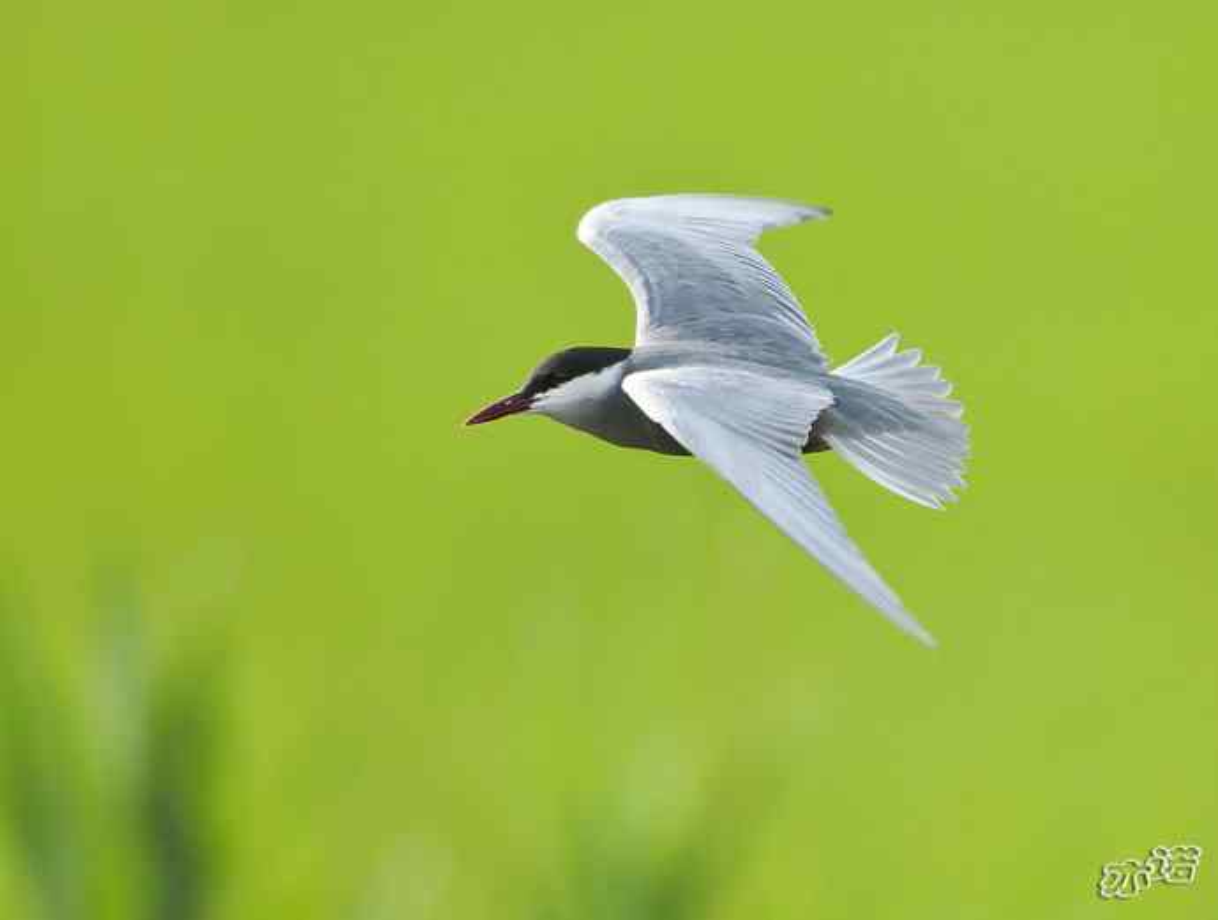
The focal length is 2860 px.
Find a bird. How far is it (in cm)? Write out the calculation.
Pixel: (749, 378)
Edges: (579, 241), (939, 505)
Apparent span = √((939 - 579)² + (505 - 241)²) = 446 px
Real span ≈ 22.5 cm
Distance = focal length · real span / apparent span = 2860 · 22.5 / 446 = 144.3 cm
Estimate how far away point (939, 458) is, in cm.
146.1
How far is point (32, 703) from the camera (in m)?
1.284
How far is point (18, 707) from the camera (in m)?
1.280
